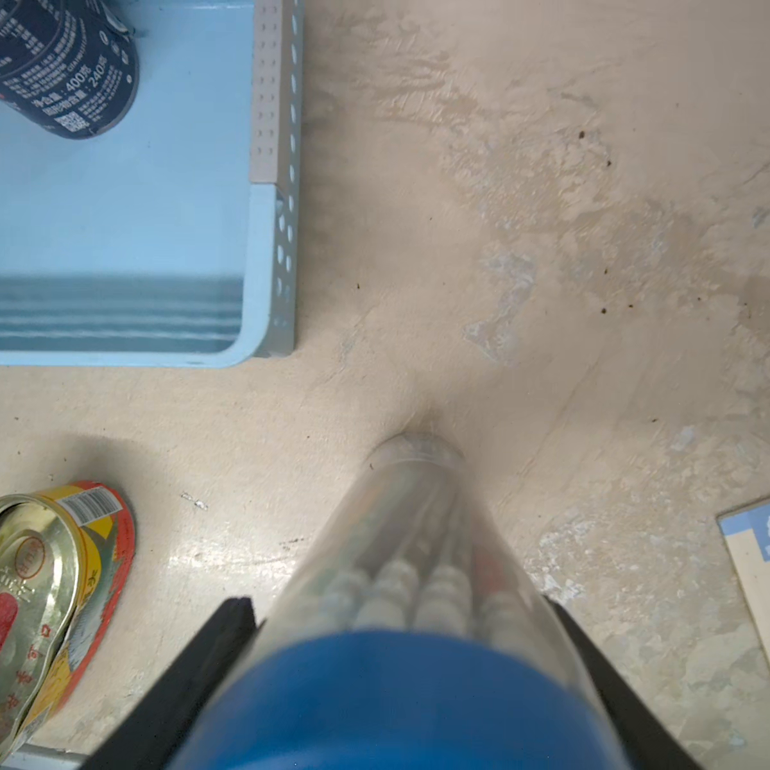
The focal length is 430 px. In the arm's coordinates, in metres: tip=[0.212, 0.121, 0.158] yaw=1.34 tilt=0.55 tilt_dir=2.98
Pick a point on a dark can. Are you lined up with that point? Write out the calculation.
Dark can: pixel (47, 54)
Spot straight below the gripper: (407, 503)
Offset right in the picture ≈ -0.173 m
Offset up in the picture ≈ 0.206 m
Picture right, in the arm's axes = (cos(yaw), sin(yaw)) = (cos(1.34), sin(1.34)) = (0.229, 0.973)
Picture up, in the arm's axes = (-sin(yaw), cos(yaw)) = (-0.973, 0.229)
Move = offset right · picture right + offset up · picture up = -0.173 · (0.229, 0.973) + 0.206 · (-0.973, 0.229) = (-0.240, -0.121) m
Target = tip + move = (0.212, 0.121) + (-0.240, -0.121) = (-0.028, 0.000) m
Length of the move = √((-0.240)² + (-0.121)²) = 0.269 m
Lined up (within 0.02 m)? 0.269 ≥ 0.02, so no
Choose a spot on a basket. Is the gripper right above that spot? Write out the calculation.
Basket: pixel (107, 249)
Spot straight below the gripper: (407, 503)
Offset right in the picture ≈ -0.179 m
Offset up in the picture ≈ 0.137 m
Picture right, in the arm's axes = (cos(yaw), sin(yaw)) = (cos(1.34), sin(1.34)) = (0.229, 0.973)
Picture up, in the arm's axes = (-sin(yaw), cos(yaw)) = (-0.973, 0.229)
Move = offset right · picture right + offset up · picture up = -0.179 · (0.229, 0.973) + 0.137 · (-0.973, 0.229) = (-0.174, -0.143) m
Target = tip + move = (0.212, 0.121) + (-0.174, -0.143) = (0.038, -0.022) m
Length of the move = √((-0.174)² + (-0.143)²) = 0.225 m
Lined up (within 0.02 m)? 0.225 ≥ 0.02, so no
